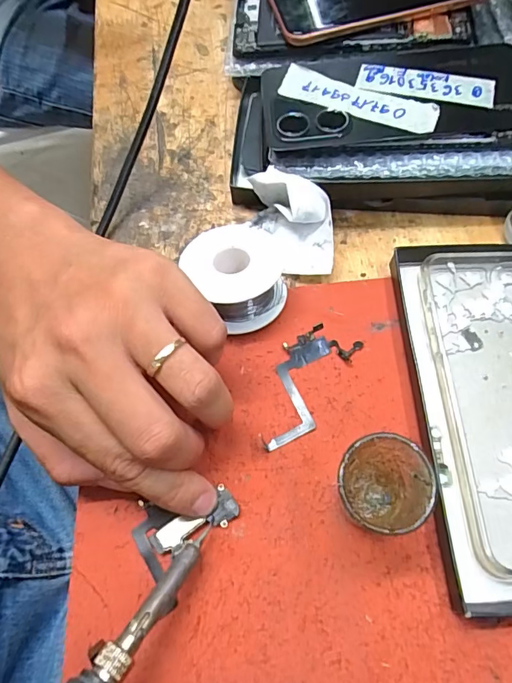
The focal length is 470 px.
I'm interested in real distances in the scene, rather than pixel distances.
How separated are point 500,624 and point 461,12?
35.7 centimetres

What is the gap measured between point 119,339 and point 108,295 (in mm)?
20

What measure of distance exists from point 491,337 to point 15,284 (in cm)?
23.5

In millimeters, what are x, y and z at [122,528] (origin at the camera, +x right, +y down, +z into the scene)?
(-61, 86, 222)

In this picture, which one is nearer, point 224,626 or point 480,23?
point 224,626

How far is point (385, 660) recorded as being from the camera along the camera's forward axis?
0.193 m

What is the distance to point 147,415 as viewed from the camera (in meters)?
0.181

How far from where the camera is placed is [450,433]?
0.730ft

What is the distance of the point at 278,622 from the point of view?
0.202 meters

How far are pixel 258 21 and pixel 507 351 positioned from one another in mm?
282

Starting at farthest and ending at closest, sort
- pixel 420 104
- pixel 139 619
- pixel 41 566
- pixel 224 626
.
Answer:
pixel 41 566
pixel 420 104
pixel 224 626
pixel 139 619

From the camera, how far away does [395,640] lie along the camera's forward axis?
0.195 meters

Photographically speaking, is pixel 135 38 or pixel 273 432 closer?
pixel 273 432

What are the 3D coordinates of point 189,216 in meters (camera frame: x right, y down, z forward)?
(-0.042, -0.080, 0.299)

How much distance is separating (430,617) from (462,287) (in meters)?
0.164

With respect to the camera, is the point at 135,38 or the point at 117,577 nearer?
the point at 117,577

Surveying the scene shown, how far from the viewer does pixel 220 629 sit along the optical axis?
20.3 centimetres

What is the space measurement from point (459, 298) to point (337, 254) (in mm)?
76

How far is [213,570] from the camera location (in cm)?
21.2

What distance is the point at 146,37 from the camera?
369 mm

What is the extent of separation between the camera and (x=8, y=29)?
623 mm

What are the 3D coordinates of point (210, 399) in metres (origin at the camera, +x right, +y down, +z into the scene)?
(-0.018, 0.023, 0.190)

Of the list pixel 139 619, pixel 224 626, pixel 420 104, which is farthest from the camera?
pixel 420 104
